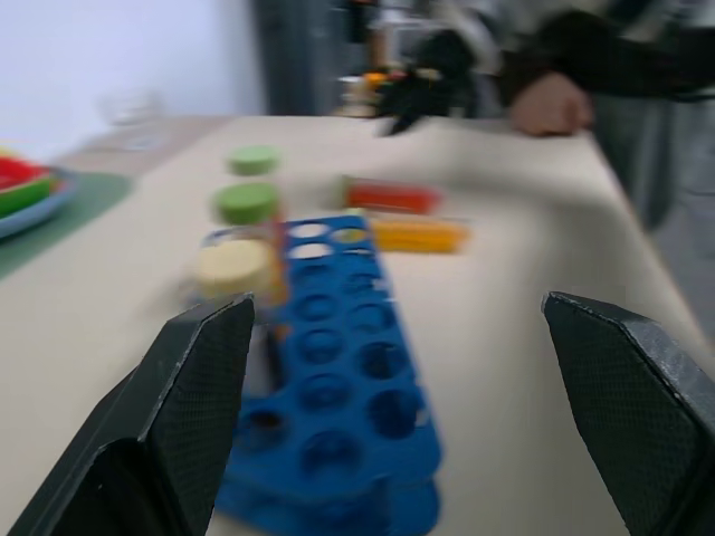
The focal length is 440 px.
Operator: is pixel x=393, y=477 behind pixel x=562, y=362 depth-wise
A) No
B) Yes
Robot: B)
Operator: How far does the rack at x=348, y=414 lie from the point of view of this shot?
A) 36.0 centimeters
B) 11.7 centimeters
C) 20.5 centimeters
Robot: C)
Operator: Pixel x=337, y=514 is it farther from camera than pixel x=419, y=113?
A) No
B) Yes
Robot: A)
Operator: How far is pixel x=34, y=197 beyond pixel x=400, y=398 as seen from the camera?
A) 34.5 centimeters
B) 24.3 centimeters
Robot: B)
Operator: Quick one: depth of pixel x=200, y=375?
A) 7.1 centimeters
B) 3.1 centimeters
C) 2.1 centimeters
D) 4.7 centimeters
Robot: A)
Operator: Please estimate how far pixel x=419, y=113 lies from pixel x=34, y=197.
A) 27.0 centimeters
B) 41.3 centimeters
C) 63.2 centimeters
Robot: B)
Operator: How far is pixel x=337, y=514 to the rack at x=348, y=414?
A) 1.1 centimeters
B) 4.6 centimeters
C) 2.2 centimeters
D) 0.5 centimeters
Robot: B)
